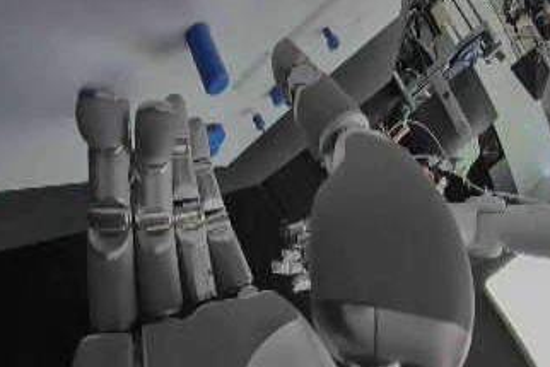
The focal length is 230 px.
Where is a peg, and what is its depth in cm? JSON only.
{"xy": [207, 58], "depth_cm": 13.2}
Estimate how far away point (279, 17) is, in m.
0.189
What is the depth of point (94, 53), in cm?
12.0
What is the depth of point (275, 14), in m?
0.184
